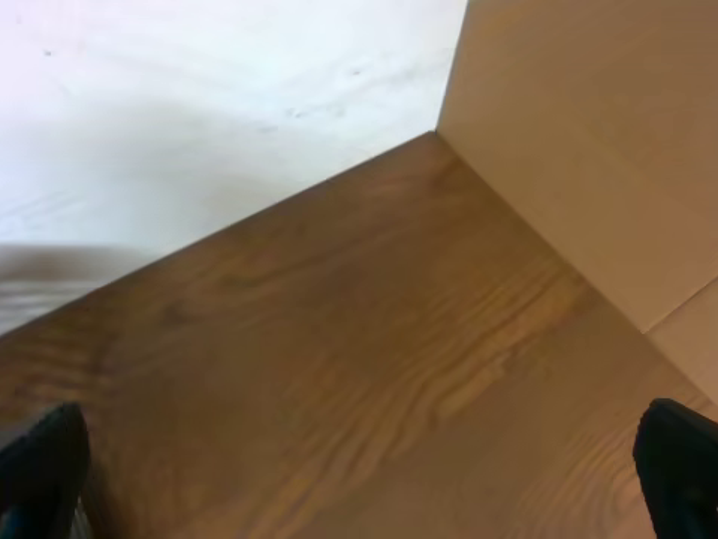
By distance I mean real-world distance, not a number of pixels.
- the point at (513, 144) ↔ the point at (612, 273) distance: 20 cm.
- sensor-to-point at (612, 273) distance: 59 cm.
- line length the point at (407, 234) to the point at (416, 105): 19 cm.
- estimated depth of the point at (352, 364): 56 cm.
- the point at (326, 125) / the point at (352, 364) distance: 30 cm.
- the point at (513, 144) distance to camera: 62 cm.
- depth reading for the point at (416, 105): 69 cm.
